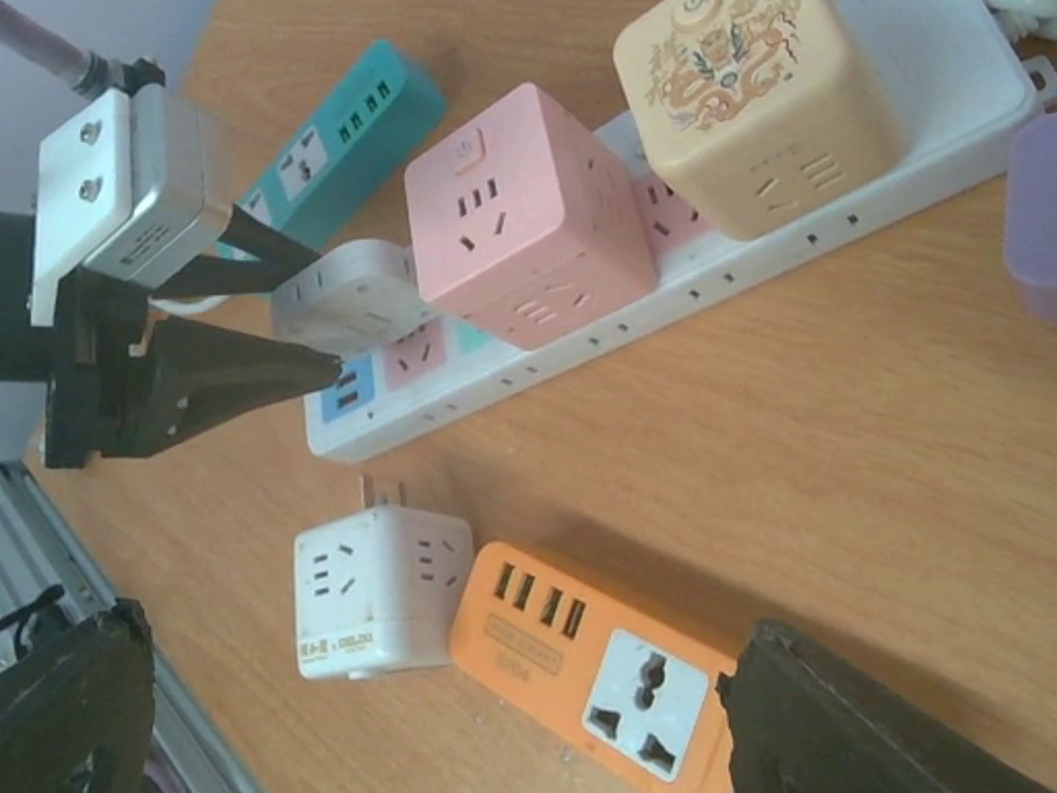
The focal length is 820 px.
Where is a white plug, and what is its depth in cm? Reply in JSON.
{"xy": [380, 573], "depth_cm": 29.4}
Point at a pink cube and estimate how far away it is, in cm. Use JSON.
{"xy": [527, 228], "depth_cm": 24.4}
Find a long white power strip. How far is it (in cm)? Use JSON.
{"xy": [958, 83], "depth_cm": 22.9}
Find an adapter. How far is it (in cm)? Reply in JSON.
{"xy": [760, 108], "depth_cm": 20.4}
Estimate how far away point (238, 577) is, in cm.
43.8
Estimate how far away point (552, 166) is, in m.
0.244
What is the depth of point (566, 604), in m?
0.269
